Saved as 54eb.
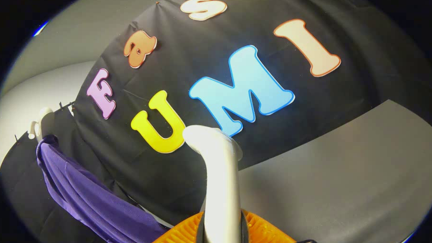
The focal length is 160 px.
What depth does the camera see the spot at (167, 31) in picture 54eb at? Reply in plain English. The depth is 613 millimetres.
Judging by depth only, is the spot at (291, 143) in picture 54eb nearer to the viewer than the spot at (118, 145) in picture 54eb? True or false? True.
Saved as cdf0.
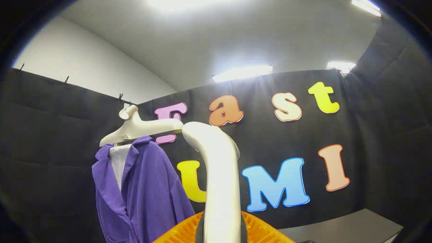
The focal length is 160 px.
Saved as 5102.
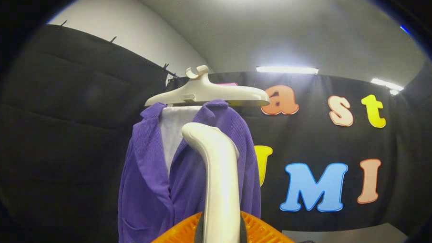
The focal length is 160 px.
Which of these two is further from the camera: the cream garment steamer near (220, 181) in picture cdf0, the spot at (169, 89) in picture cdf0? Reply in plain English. The spot at (169, 89) in picture cdf0 sits farther back.
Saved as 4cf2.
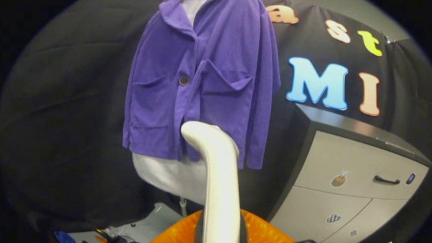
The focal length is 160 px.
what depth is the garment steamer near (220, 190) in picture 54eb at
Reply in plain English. That's 114 millimetres.
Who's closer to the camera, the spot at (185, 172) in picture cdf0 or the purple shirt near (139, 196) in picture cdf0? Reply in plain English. The purple shirt near (139, 196) in picture cdf0, I think.
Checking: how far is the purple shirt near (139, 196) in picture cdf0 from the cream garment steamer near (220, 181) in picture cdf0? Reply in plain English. Approximately 326 millimetres.
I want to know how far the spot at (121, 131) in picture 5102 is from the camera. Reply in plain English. I'd say 852 millimetres.
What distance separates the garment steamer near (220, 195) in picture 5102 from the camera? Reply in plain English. About 108 millimetres from the camera.
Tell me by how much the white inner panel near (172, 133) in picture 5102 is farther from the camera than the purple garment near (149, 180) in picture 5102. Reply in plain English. Roughly 86 millimetres.
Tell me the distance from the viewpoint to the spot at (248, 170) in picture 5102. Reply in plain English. 280 millimetres from the camera.
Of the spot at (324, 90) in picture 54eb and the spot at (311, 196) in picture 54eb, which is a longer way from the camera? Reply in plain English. The spot at (324, 90) in picture 54eb is more distant.
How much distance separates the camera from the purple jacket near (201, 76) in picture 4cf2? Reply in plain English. Roughly 304 millimetres from the viewpoint.
